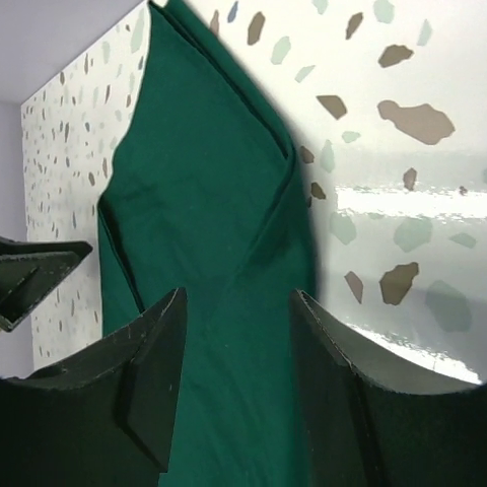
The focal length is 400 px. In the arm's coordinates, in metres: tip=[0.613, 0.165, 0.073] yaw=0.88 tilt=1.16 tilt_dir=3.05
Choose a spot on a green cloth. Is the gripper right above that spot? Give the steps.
Green cloth: at (204, 215)
Spot straight below the gripper: (325, 288)
Offset right in the image: about -0.092 m
Offset up in the image: about 0.039 m
Image right, in the arm's axes = (cos(yaw), sin(yaw)) = (cos(0.88), sin(0.88)) = (0.637, 0.771)
Image up, in the arm's axes = (-sin(yaw), cos(yaw)) = (-0.771, 0.637)
Move = offset right * image right + offset up * image up = -0.092 * (0.637, 0.771) + 0.039 * (-0.771, 0.637) = (-0.089, -0.046) m
New position = tip + move = (0.613, 0.165) + (-0.089, -0.046) = (0.524, 0.119) m
Distance to move = sqrt((-0.089)^2 + (-0.046)^2) = 0.100 m
Lined up (within 0.02 m)? 0.100 >= 0.02, so no
